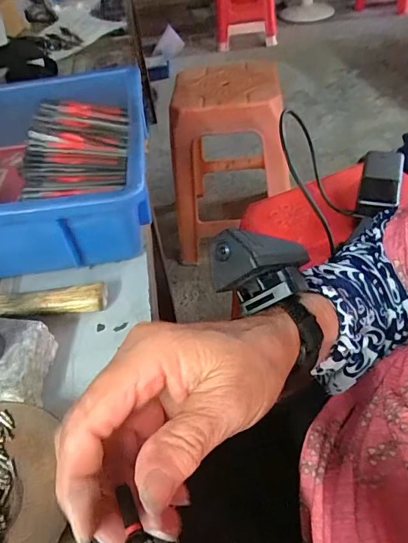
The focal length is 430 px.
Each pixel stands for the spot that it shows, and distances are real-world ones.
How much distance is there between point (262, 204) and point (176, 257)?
0.75 meters

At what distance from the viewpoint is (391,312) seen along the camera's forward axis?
1.043 ft

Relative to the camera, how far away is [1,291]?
39.5 cm

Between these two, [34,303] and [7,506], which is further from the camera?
[34,303]

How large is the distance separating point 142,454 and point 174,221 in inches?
59.21

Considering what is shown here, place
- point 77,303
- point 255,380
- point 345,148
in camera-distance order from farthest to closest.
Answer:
point 345,148 → point 77,303 → point 255,380

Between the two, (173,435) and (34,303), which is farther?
(34,303)

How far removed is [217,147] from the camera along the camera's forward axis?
71.65 inches

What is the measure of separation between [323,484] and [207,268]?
41.71 inches

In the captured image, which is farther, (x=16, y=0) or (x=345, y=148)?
(x=345, y=148)

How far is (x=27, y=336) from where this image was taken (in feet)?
0.98

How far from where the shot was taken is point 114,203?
327 millimetres

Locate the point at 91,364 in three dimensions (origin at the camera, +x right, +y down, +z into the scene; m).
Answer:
(-0.082, 0.068, 0.312)

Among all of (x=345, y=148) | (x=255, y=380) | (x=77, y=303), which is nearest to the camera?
(x=255, y=380)

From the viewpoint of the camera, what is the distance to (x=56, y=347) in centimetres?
32.0

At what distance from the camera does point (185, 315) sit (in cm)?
124.3

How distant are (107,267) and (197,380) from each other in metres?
0.23

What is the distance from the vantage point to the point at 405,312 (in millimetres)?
323

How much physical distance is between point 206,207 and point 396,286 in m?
1.37

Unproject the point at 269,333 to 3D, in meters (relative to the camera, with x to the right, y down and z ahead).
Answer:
(0.032, 0.031, 0.211)

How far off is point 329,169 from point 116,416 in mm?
1674

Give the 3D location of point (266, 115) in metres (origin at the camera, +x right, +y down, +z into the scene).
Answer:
(0.154, -0.380, 1.065)

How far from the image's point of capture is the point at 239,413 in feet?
0.58
